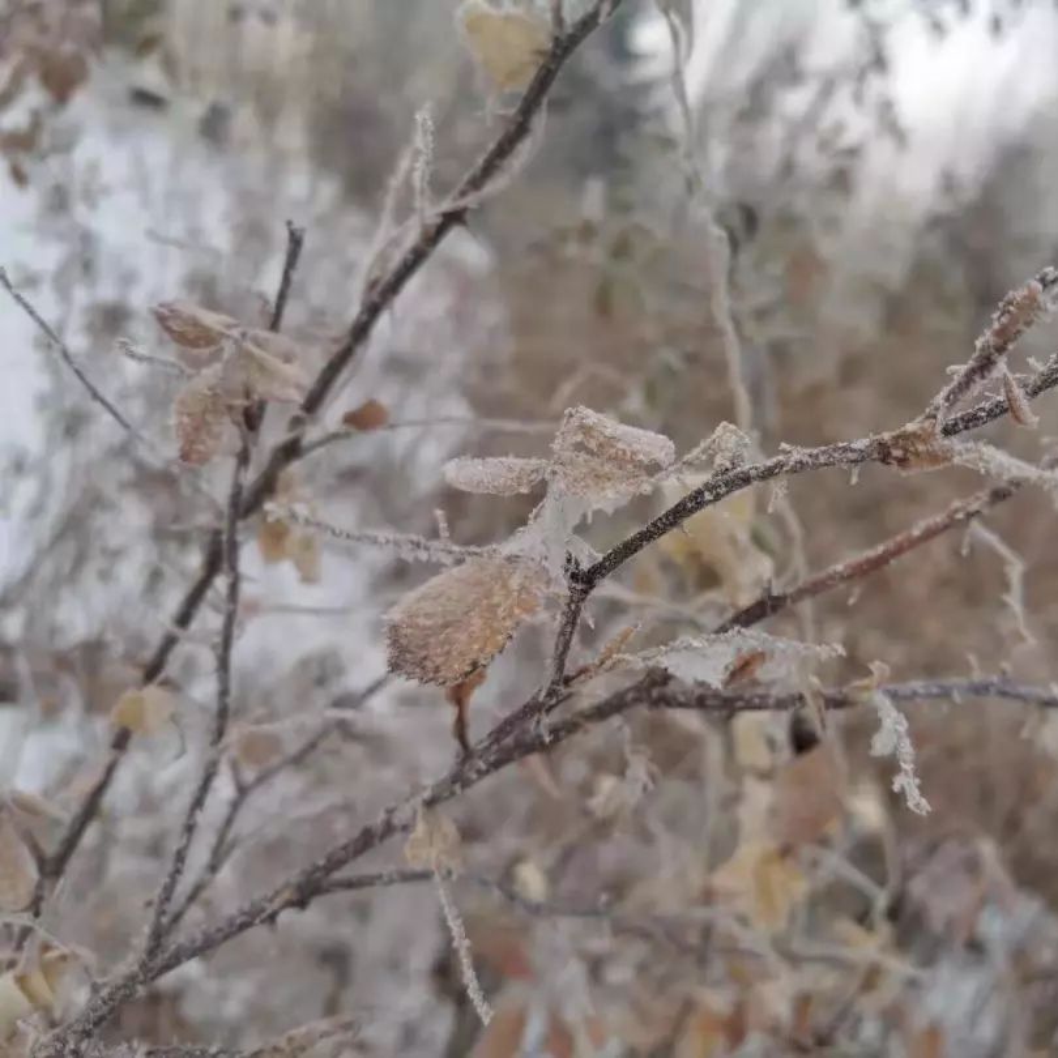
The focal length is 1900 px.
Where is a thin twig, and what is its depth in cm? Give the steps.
Pixel: (216, 720)
Opposite edges: (144, 961), (246, 436)
Size in the image = sqrt((246 - 144)^2 + (961 - 436)^2) = 535 px
Physical size: about 8.0 cm
Distance = focal length * physical size / size in the image = 1900 * 8.0 / 535 = 28.4 cm
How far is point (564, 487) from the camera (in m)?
0.217
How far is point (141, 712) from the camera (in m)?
0.296
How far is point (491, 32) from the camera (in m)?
0.281
